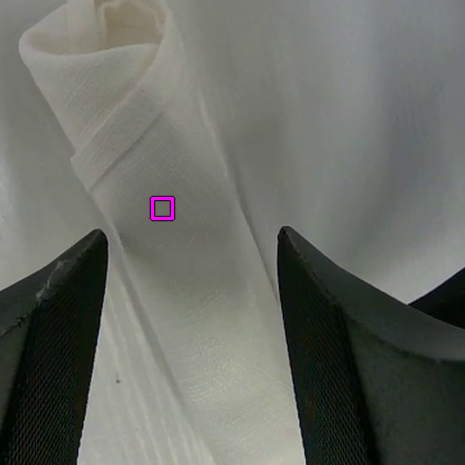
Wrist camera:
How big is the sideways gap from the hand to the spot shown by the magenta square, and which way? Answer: 0.9 centimeters left
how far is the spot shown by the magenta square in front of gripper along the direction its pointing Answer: 1.6 centimeters
